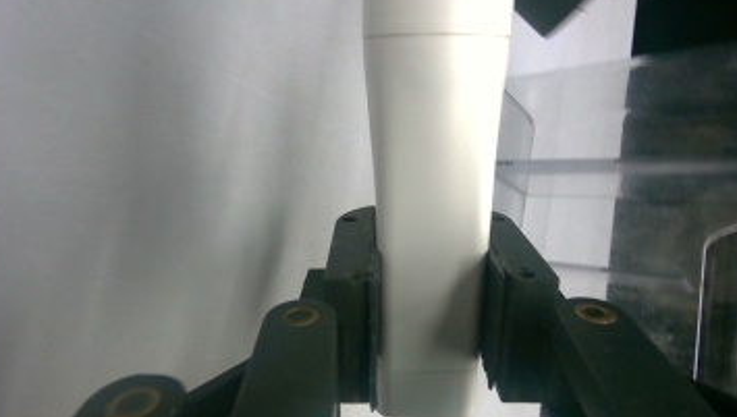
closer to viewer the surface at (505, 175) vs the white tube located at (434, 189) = white tube located at (434, 189)
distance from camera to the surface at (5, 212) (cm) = 7.6
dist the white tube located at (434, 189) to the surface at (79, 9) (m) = 0.074
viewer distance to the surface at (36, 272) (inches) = 3.1
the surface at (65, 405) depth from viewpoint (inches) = 3.2
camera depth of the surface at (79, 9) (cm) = 8.5
